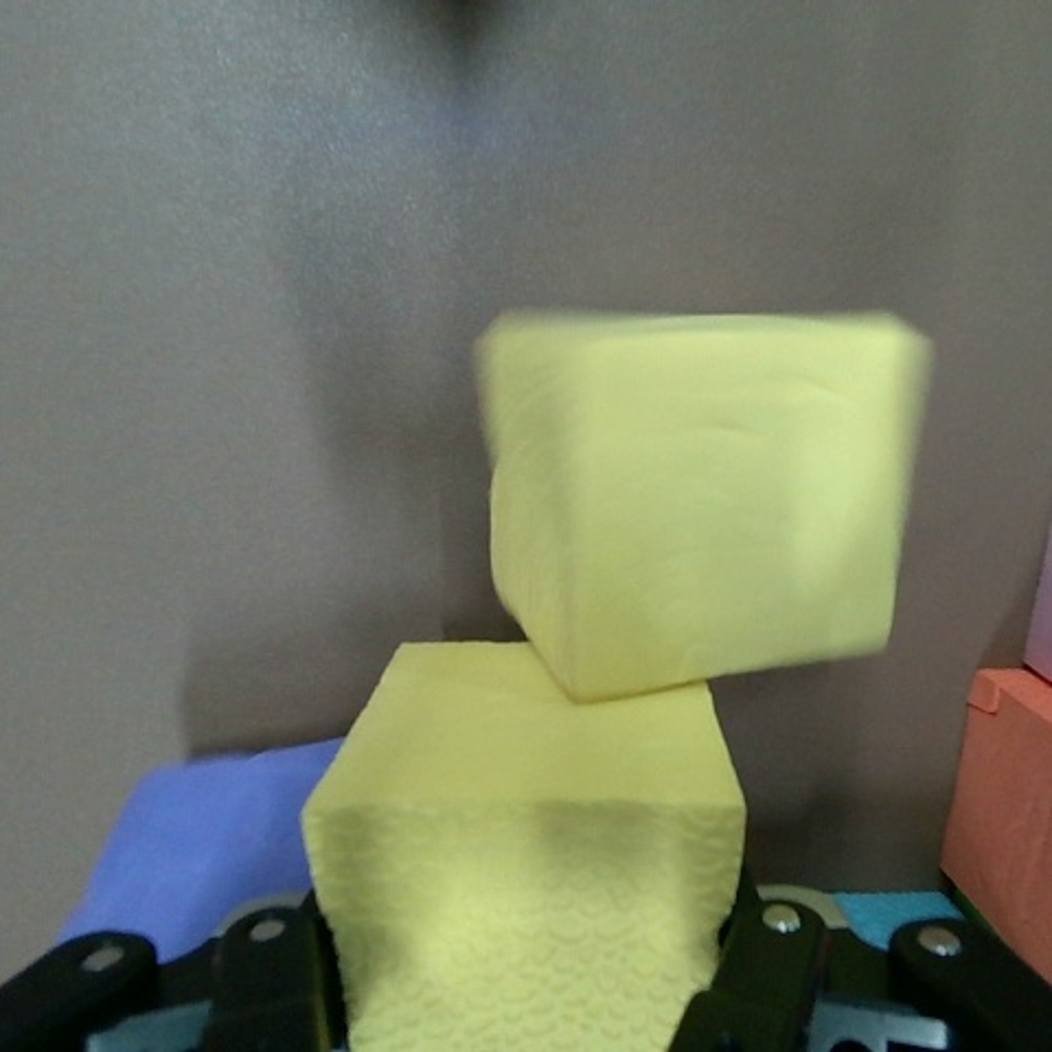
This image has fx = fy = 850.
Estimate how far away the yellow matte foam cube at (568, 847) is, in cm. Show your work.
Actual size ≈ 5.8 cm
Endpoints: (307, 847), (741, 847)
Apparent size = 741 - 307 = 434 px
Depth = focal length * actual size / apparent size = 850 * 5.8 / 434 = 11.4 cm
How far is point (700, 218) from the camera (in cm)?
19.0
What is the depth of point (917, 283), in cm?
20.0
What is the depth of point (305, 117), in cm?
17.4
